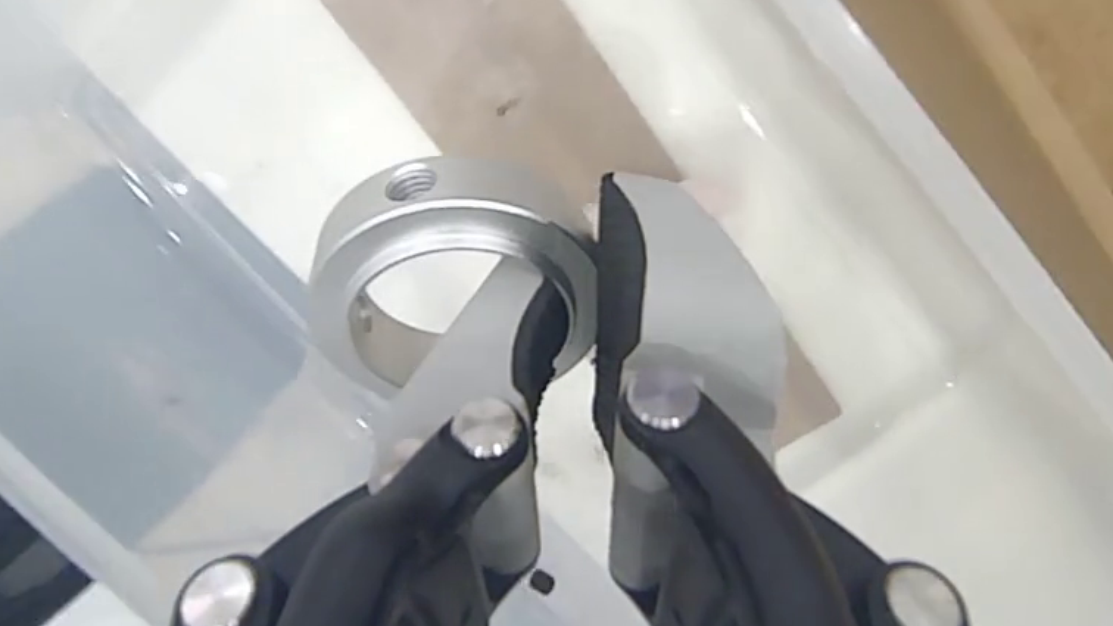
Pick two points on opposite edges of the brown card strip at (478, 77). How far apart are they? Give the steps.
Real size ≈ 5.6 cm
Edges: (419, 123), (567, 11)
Size in pixels = √((567 - 419)² + (123 - 11)²) = 186 px
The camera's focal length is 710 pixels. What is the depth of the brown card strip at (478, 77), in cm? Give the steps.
Depth = focal length · real size / size in pixels = 710 · 5.6 / 186 = 21.4 cm
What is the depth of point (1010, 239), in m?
0.124
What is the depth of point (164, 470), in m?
0.177
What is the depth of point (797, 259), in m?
0.223
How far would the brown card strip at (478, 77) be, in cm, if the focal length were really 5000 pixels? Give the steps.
Depth = focal length · real size / size in pixels = 5000 · 5.6 / 186 = 150.5 cm
